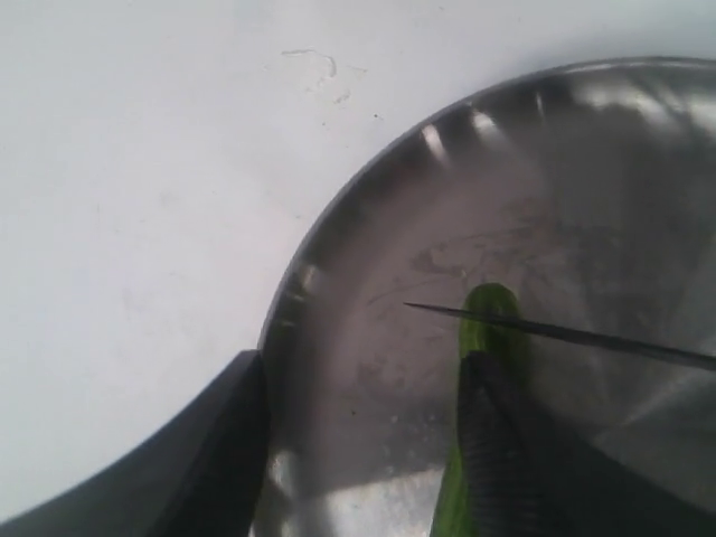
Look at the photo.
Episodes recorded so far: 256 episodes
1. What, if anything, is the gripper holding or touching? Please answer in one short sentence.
The gripper does not appear to be holding anything between its fingers.
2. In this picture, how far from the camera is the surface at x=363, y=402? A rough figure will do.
21 cm
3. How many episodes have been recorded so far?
256 episodes
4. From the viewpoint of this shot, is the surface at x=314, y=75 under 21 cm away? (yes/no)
No
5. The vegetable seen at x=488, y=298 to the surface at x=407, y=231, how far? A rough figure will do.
4 cm
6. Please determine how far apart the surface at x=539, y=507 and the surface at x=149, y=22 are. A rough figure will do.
34 cm
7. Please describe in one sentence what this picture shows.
A dark two-fingered gripper is positioned over a round metal dish on a white surface, with a long green object and a thin, pointed dark implement in the dish area.
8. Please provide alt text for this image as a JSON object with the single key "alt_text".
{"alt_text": "Close view of a round metal dish on a white surface, with a long green item, a thin pointed implement and two dark gripper fingers."}
